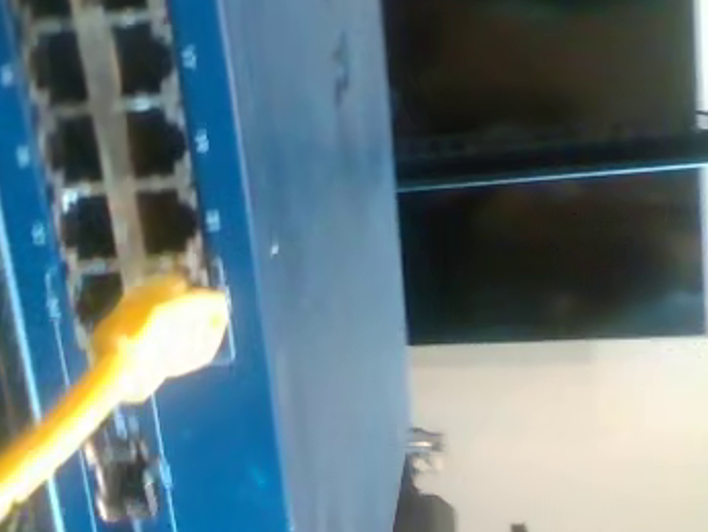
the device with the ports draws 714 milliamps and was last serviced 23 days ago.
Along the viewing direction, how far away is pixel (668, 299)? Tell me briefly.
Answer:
Measured from the camera, pixel (668, 299) is 306 centimetres away.
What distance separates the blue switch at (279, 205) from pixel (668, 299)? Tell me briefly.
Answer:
The straight-line distance between the blue switch at (279, 205) and pixel (668, 299) is 293 centimetres.
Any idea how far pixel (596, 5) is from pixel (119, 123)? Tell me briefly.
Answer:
In the real scene, pixel (596, 5) and pixel (119, 123) are separated by 250 centimetres, point to point.
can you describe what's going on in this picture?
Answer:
a blue metal box with two columns of network ports takes up the left side, with a yellow cable plugged in near the bottom of the ports. to the right are two dark screen-like panels in front of a pale wall. the whole shot is pretty blurry.
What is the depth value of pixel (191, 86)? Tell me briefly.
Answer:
The range from the camera to pixel (191, 86) is 20 centimetres.
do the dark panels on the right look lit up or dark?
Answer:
they look dark, with just some faint reflections on them.
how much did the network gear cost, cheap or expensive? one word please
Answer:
unknown
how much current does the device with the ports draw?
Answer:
it draws 714 milliamps.
